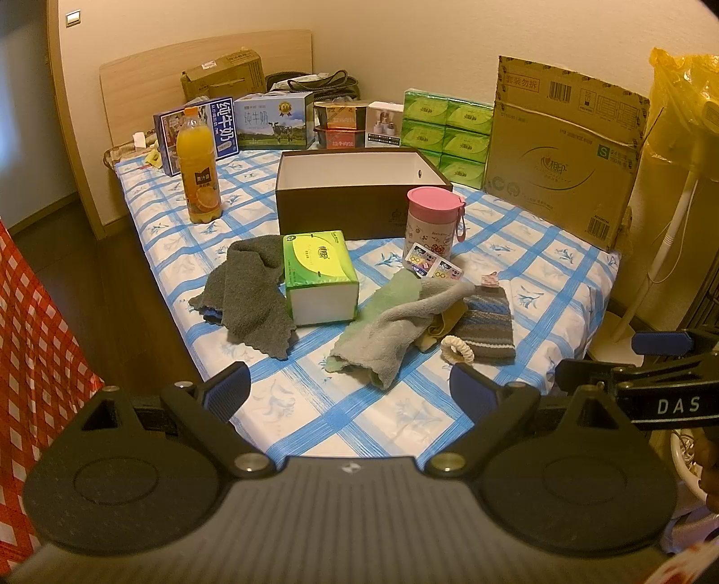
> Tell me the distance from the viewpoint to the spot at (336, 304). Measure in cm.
47.1
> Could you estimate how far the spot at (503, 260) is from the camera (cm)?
62.5
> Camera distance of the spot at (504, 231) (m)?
0.716
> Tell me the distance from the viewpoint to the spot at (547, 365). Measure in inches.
16.5
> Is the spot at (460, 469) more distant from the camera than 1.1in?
Yes.
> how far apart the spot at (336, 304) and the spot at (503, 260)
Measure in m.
0.369
